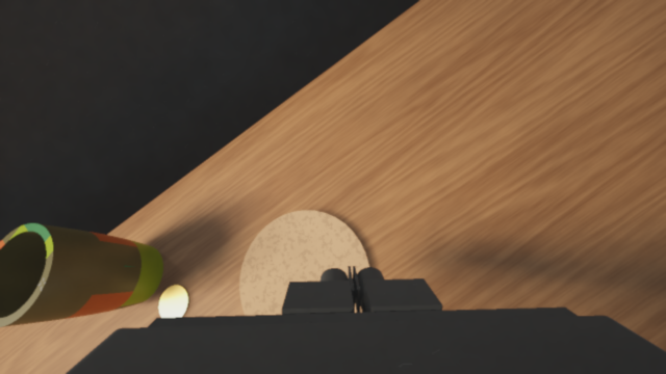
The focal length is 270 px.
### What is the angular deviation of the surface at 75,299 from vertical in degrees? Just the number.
1

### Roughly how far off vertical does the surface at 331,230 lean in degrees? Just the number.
90

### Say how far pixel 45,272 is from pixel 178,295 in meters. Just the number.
0.079

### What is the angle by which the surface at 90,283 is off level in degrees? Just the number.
89

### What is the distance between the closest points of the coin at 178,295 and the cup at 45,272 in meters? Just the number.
0.008

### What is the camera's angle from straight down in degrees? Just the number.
24

